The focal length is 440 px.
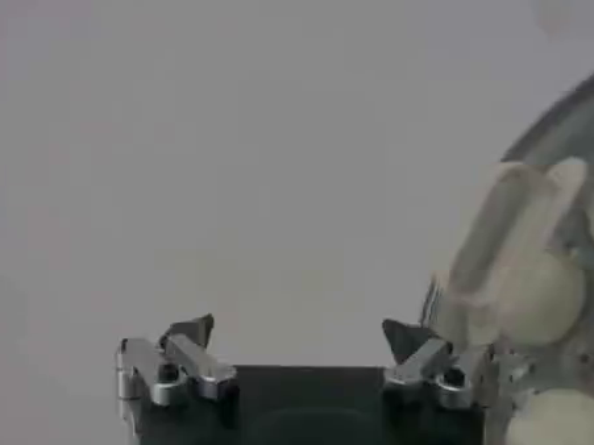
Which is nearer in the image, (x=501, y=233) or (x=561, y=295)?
(x=501, y=233)

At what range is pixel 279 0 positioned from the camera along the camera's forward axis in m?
0.55

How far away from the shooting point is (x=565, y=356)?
316 millimetres

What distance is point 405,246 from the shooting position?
60.5 cm

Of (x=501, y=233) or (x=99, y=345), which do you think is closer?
(x=501, y=233)

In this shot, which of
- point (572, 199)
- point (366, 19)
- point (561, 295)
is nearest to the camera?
point (572, 199)

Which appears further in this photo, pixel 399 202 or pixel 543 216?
pixel 399 202

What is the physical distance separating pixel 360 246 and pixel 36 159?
44.3cm

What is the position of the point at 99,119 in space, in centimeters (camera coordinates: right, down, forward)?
(-25.6, -13.4, 54.8)

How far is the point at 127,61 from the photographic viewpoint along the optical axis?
545mm

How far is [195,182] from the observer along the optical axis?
22.34 inches

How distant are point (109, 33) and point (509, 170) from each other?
19.78 inches

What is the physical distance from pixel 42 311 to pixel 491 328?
1.772 feet

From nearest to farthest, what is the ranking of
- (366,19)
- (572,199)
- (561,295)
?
(572,199)
(561,295)
(366,19)

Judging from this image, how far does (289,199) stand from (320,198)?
0.04m

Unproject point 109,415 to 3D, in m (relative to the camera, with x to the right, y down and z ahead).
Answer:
(-0.259, 0.267, 0.590)

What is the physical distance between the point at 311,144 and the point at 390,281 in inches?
8.55

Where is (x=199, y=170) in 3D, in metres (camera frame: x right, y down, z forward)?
(-0.129, -0.068, 0.566)

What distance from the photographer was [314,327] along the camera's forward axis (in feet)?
1.98

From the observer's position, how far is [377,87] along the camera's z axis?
22.67 inches

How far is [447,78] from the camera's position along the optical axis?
22.98 inches

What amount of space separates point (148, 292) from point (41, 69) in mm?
320

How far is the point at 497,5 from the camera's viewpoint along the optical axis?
22.79 inches
